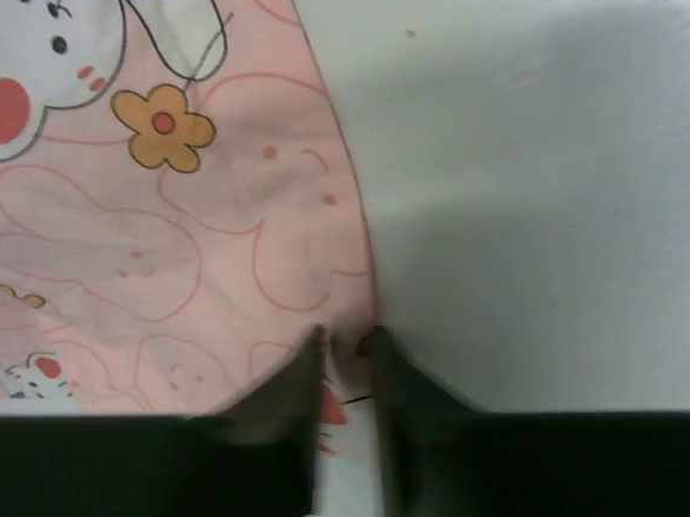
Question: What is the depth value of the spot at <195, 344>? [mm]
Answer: Roughly 167 millimeters.

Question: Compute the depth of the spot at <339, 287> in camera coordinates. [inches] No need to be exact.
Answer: Roughly 6 inches.

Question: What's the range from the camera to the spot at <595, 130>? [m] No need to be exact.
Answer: Roughly 0.11 meters.

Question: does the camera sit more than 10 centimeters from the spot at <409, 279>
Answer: Yep.

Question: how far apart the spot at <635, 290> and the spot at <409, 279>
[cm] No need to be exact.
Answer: Roughly 6 centimeters.

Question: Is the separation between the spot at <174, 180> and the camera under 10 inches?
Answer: Yep.

